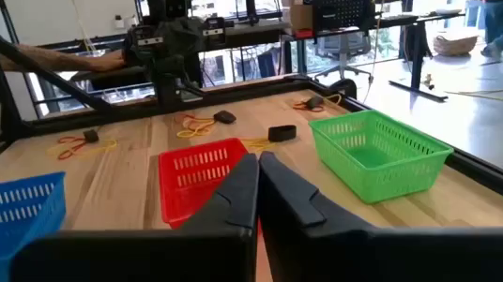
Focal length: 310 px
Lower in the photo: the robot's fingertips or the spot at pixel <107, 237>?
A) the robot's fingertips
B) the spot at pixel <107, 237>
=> B
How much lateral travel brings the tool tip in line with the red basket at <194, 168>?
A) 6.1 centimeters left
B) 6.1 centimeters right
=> A
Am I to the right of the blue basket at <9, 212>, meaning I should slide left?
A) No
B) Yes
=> B
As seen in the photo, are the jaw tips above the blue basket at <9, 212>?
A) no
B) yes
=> B
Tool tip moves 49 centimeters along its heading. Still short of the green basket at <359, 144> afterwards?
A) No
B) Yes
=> A
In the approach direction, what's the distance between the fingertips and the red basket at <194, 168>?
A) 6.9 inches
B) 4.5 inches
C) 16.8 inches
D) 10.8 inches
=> D
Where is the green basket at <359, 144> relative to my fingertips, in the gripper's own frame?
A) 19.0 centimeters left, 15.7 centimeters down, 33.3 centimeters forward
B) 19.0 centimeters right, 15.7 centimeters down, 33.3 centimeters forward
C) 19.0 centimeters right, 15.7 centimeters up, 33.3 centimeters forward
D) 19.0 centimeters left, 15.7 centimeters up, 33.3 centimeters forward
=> B
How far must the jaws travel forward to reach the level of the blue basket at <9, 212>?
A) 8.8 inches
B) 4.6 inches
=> A
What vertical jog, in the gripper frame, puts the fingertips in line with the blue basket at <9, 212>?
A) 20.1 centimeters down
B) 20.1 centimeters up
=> A
